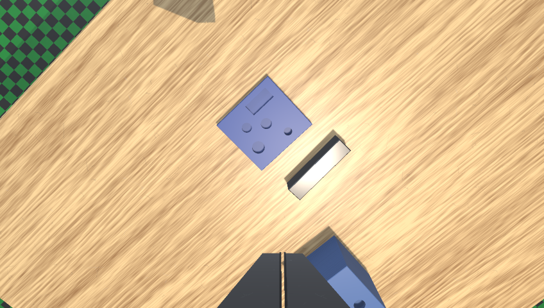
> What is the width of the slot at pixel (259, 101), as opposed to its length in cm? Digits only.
1.3
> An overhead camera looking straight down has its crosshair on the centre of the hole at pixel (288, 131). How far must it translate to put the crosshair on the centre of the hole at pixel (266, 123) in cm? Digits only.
2.5
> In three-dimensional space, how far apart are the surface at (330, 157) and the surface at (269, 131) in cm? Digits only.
7.0
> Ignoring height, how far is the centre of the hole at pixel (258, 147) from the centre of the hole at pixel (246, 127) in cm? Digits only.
2.5
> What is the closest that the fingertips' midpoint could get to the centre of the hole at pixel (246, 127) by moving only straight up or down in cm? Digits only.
2.2
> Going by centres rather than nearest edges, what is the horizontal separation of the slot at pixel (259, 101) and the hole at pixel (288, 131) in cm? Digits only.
4.4
